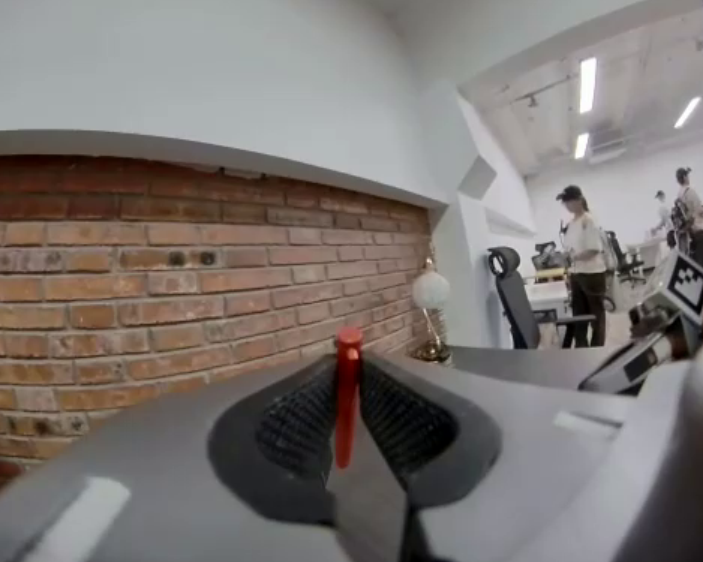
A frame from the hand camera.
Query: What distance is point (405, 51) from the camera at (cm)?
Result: 112 cm.
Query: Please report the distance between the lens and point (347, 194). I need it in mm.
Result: 787 mm.
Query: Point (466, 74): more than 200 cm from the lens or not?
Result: No.
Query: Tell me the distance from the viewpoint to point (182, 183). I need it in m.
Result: 0.43 m.
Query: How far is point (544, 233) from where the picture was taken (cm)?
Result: 402 cm.
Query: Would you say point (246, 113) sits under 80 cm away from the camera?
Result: Yes.
